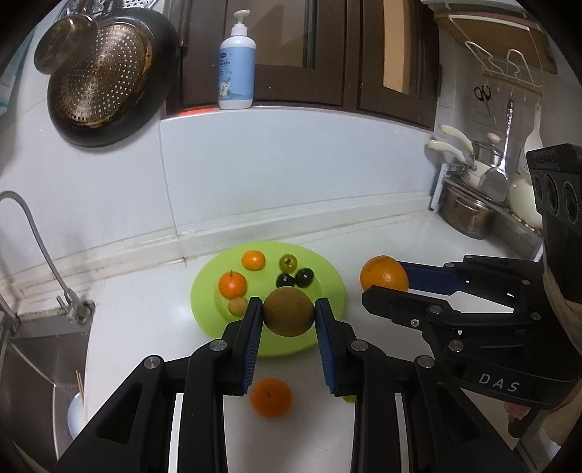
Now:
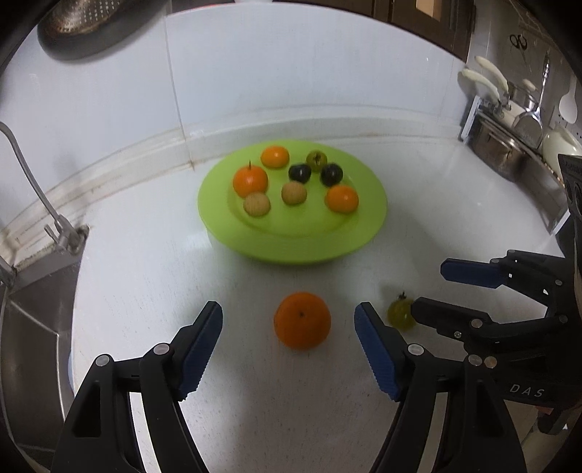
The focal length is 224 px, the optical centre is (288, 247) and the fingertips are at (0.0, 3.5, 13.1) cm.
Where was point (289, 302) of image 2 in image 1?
[260, 386]
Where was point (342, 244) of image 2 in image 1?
[308, 338]
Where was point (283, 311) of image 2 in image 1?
[256, 391]
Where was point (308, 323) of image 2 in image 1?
[273, 400]
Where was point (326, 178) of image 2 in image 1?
[299, 280]
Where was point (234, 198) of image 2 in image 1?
[220, 298]
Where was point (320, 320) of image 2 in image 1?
[283, 398]
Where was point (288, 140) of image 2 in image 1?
[266, 240]
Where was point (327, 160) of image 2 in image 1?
[297, 262]
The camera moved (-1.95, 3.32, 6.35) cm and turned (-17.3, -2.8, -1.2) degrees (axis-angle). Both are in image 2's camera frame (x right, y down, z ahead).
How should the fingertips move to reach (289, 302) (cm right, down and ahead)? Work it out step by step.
Same point in image 1: (260, 386)
Lens distortion: too large to triangulate
Estimated depth ≈ 14.9 cm
Right of the camera = (x − centre x) × depth ÷ focal length = (289 − 288) × 14.9 ÷ 224 = 0.1 cm
Down from the camera = (y − centre y) × depth ÷ focal length = (302 − 247) × 14.9 ÷ 224 = 3.7 cm
Offset = (right, down, depth) − fingertips = (0.1, 3.7, 14.9) − (0.0, 3.5, 13.1) = (0.1, 0.2, 1.8) cm
Between the fingers? no
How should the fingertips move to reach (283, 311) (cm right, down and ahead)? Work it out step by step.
Same point in image 1: (256, 391)
Lens distortion: too large to triangulate
Estimated depth ≈ 14.6 cm
Right of the camera = (x − centre x) × depth ÷ focal length = (283 − 288) × 14.6 ÷ 224 = -0.3 cm
Down from the camera = (y − centre y) × depth ÷ focal length = (311 − 247) × 14.6 ÷ 224 = 4.2 cm
Offset = (right, down, depth) − fingertips = (-0.3, 4.2, 14.6) − (0.0, 3.5, 13.1) = (-0.3, 0.7, 1.5) cm
Between the fingers? maybe
